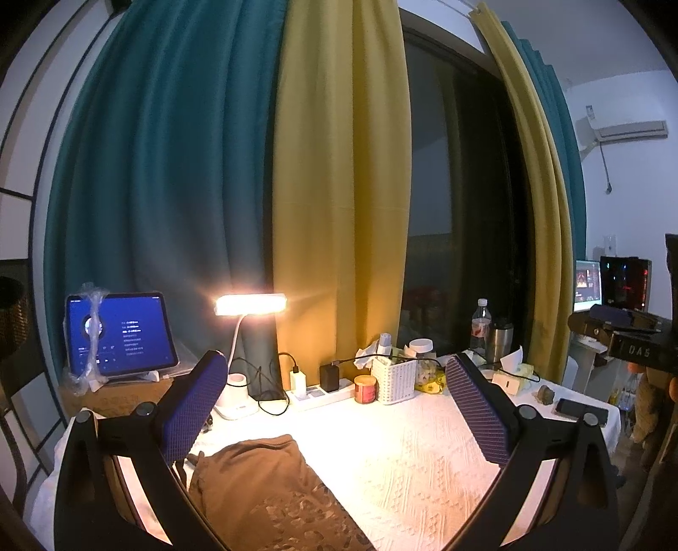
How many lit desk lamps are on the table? There is one lit desk lamp.
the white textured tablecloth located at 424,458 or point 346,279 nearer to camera the white textured tablecloth located at 424,458
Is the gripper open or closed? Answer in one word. Open
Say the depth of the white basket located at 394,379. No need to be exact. 596 mm
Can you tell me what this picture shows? A robot gripper reaches over a white-covered table holding a brown garment, a lit desk lamp, a tablet and various small items, with teal and yellow curtains behind.
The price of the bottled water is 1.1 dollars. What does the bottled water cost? 1.1 dollars
